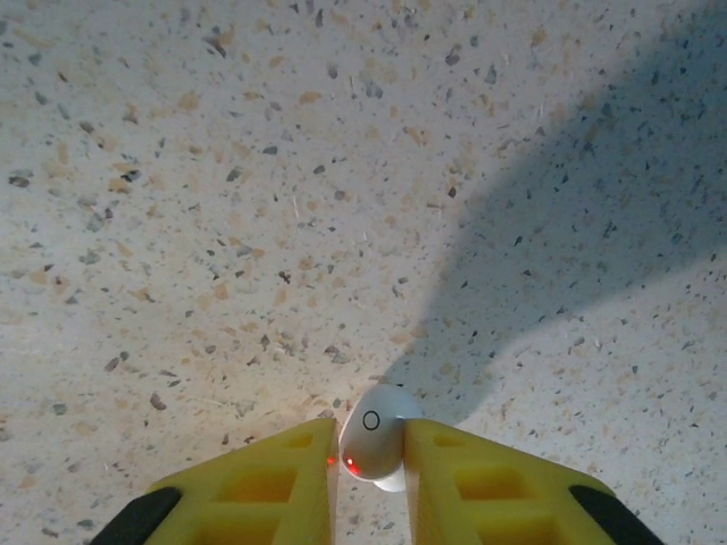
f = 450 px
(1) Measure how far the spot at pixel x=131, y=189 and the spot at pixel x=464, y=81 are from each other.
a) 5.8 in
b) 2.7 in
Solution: b) 2.7 in
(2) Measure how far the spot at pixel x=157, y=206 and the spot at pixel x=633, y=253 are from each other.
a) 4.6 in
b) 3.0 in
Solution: a) 4.6 in
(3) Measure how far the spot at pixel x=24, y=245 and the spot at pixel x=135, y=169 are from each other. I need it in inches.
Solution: 0.9 in
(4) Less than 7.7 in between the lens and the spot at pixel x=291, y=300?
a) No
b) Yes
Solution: b) Yes
